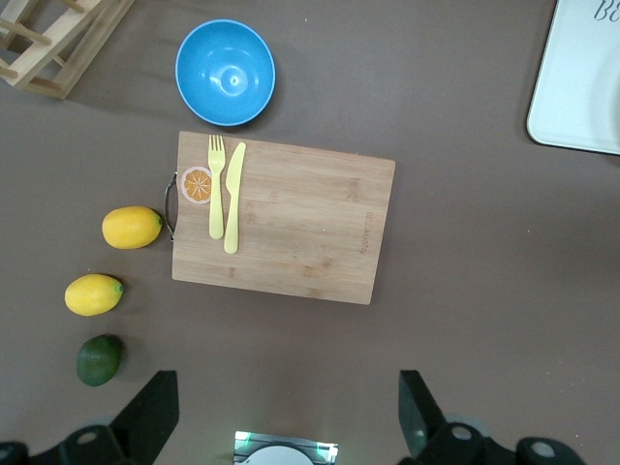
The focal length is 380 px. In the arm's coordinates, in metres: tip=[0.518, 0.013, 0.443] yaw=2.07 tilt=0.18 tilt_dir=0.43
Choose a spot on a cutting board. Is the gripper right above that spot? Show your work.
Cutting board: pixel (313, 203)
Spot straight below the gripper: (309, 202)
Offset right in the picture ≈ 0.006 m
Offset up in the picture ≈ -0.002 m
Picture right, in the arm's axes = (cos(yaw), sin(yaw)) = (cos(2.07), sin(2.07)) = (-0.479, 0.878)
Picture up, in the arm's axes = (-sin(yaw), cos(yaw)) = (-0.878, -0.479)
Move = offset right * picture right + offset up * picture up = 0.006 * (-0.479, 0.878) + (-0.002) * (-0.878, -0.479) = (-0.001, 0.006) m
New position = tip + move = (0.518, 0.013) + (-0.001, 0.006) = (0.517, 0.019) m
Length of the move = sqrt((-0.001)^2 + 0.006^2) = 0.006 m
Lined up (within 0.02 m)? 0.006 < 0.02, so yes
